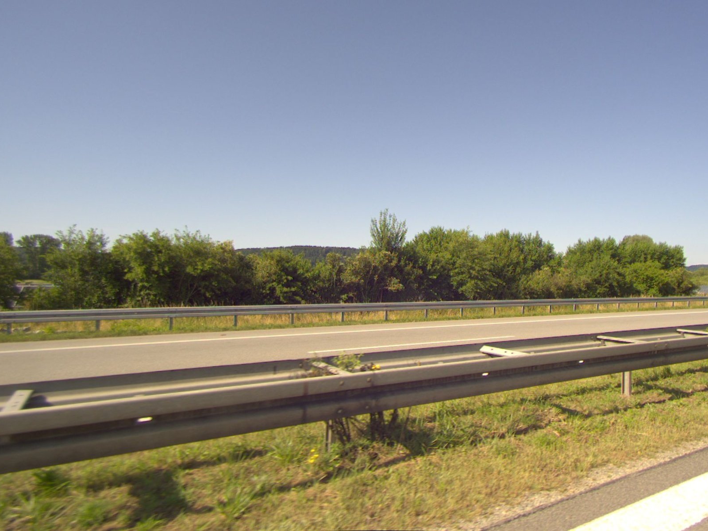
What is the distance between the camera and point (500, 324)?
14630 millimetres

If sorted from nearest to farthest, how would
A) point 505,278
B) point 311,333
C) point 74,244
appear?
point 311,333 → point 74,244 → point 505,278

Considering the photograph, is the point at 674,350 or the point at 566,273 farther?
the point at 566,273

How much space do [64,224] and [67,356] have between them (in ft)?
50.4

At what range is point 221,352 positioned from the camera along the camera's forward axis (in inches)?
358

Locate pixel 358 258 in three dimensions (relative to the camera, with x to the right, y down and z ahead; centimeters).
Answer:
(34, -45, 2720)

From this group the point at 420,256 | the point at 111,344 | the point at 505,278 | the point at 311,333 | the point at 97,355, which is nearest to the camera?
the point at 97,355

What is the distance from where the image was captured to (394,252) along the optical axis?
96.2ft

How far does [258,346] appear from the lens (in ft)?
32.8

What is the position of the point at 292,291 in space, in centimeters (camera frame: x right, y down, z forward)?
(-359, 150, 2611)

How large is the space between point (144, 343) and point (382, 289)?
786 inches

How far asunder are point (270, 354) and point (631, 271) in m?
45.3

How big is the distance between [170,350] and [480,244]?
1005 inches

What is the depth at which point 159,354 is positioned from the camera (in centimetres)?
912

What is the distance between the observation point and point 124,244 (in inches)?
909

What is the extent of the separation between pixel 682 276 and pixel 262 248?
146 feet

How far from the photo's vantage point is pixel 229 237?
26393 millimetres

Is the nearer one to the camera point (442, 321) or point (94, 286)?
point (442, 321)

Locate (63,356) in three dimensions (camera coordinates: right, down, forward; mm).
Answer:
(-5606, 1707, 8831)

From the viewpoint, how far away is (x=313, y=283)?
26105 mm

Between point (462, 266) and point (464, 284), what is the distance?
124 cm

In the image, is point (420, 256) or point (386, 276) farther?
point (420, 256)

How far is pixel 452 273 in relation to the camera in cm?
3080
